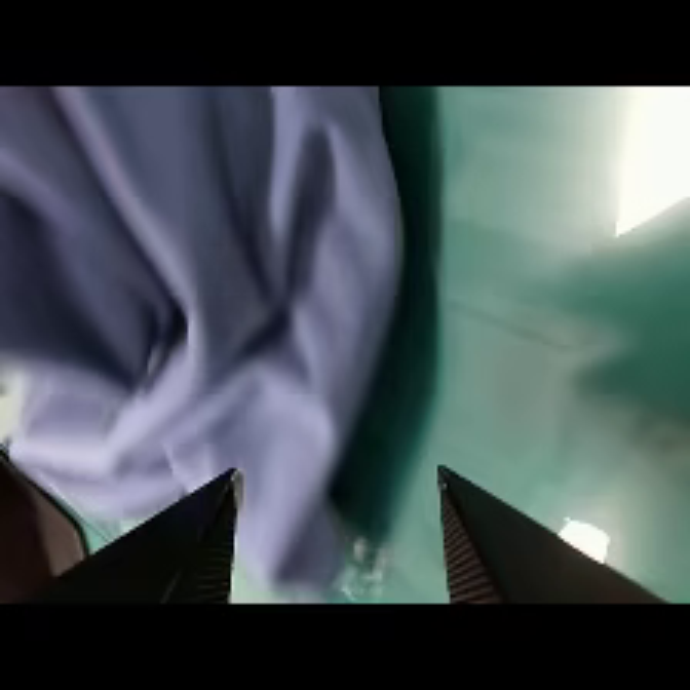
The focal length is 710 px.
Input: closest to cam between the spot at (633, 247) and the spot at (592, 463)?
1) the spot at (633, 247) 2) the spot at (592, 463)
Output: 1
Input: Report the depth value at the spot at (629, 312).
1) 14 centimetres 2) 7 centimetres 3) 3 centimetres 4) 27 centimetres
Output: 1
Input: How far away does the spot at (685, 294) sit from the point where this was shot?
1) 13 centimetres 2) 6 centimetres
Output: 1
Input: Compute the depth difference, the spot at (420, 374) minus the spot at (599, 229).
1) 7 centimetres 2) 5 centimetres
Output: 2
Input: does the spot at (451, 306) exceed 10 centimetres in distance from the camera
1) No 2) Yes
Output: 2
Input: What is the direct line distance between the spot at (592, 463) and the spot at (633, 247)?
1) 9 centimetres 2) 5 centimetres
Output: 2
